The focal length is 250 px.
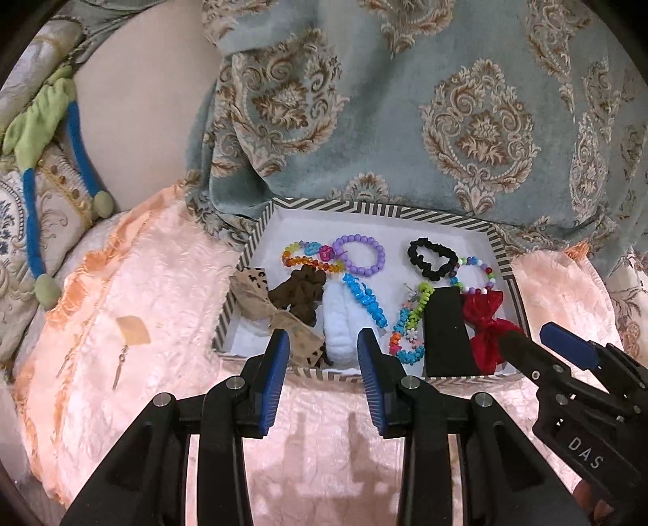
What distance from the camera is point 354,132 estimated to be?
0.997 ft

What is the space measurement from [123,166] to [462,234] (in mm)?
718

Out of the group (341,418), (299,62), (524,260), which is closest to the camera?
(341,418)

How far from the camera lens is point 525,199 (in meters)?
0.302

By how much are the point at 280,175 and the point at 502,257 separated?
1.089 feet

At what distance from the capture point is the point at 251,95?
0.853 ft

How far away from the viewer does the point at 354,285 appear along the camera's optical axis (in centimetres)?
24.4

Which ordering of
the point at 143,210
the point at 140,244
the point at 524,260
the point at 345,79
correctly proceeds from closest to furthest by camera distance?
the point at 345,79, the point at 524,260, the point at 140,244, the point at 143,210

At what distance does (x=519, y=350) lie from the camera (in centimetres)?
10.1

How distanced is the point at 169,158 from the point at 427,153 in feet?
1.579

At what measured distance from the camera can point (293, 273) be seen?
26.8cm

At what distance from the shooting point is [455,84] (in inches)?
9.82

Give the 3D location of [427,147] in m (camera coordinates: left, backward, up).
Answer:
(-0.146, -0.299, 0.176)

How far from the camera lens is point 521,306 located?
22.3cm

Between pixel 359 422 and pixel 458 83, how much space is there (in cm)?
44.6

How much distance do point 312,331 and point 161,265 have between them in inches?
9.92

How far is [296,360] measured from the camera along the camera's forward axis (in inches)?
7.91

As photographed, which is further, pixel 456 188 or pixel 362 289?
pixel 456 188

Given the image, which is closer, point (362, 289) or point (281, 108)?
point (362, 289)

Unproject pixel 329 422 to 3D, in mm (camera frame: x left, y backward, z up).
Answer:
(-4, -188, -131)

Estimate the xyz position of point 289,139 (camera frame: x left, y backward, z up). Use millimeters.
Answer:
(51, -328, 194)

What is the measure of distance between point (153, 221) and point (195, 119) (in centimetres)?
19.3

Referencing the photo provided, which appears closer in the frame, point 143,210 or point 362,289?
point 362,289
